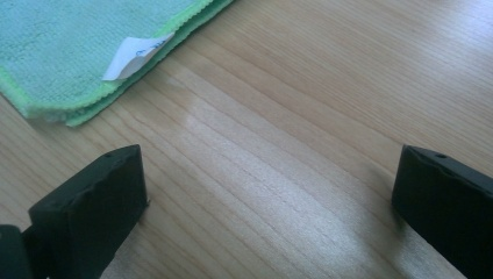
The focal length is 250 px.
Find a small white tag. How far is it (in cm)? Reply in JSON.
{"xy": [137, 49], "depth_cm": 10.9}
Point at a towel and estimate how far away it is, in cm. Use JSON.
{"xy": [62, 36], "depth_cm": 12.2}
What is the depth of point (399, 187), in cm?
8.0
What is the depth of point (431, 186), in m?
0.069
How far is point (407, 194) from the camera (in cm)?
7.7
